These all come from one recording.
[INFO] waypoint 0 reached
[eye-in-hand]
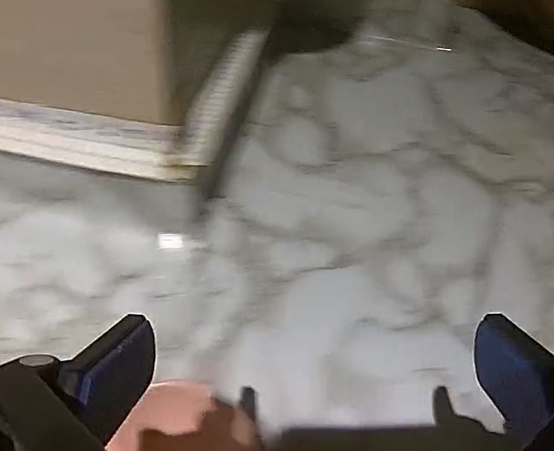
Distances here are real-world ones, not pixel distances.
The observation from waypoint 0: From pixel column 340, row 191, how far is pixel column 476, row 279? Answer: 10.6 centimeters
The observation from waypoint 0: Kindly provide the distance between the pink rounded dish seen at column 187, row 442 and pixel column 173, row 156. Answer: 16.3 centimeters
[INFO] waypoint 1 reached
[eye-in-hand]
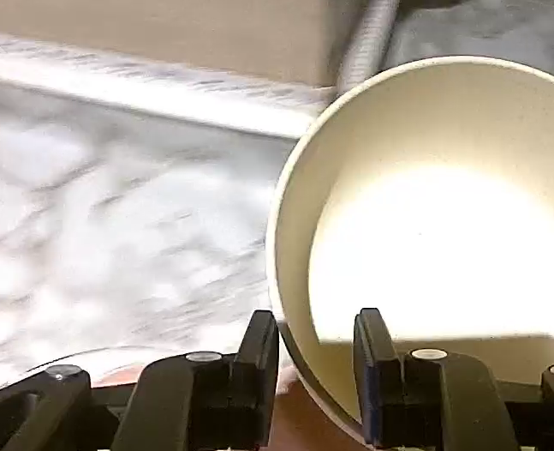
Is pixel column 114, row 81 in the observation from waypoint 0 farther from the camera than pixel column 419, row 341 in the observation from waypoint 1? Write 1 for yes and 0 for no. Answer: 1
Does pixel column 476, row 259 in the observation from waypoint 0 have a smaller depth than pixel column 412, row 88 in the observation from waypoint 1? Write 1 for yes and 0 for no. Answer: 0
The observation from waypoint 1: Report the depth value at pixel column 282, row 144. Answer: 36.7 centimeters
